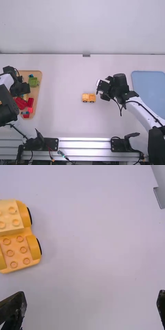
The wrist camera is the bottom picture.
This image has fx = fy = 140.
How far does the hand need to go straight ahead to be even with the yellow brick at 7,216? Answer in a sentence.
The yellow brick at 7,216 lies ahead of the gripper tips, along the gripper axis, by 93 mm.
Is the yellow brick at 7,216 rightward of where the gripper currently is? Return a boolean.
false
